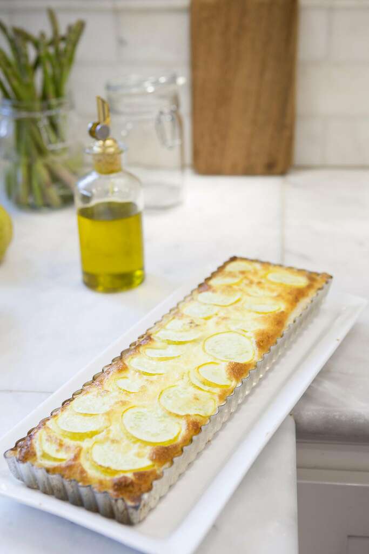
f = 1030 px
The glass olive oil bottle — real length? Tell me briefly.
Maybe 211 mm.

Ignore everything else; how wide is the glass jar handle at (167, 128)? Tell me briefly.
Looks like 30 mm.

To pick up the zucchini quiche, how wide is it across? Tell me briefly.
Around 92 mm across.

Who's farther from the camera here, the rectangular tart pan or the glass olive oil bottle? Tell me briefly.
The glass olive oil bottle, by depth.

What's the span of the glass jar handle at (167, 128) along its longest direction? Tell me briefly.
Roughly 52 mm at its longest.

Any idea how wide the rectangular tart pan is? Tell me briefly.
Looks like 104 mm.

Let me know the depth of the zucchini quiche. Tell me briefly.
It's about 906 mm away.

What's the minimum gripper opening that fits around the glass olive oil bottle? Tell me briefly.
Around 67 mm across.

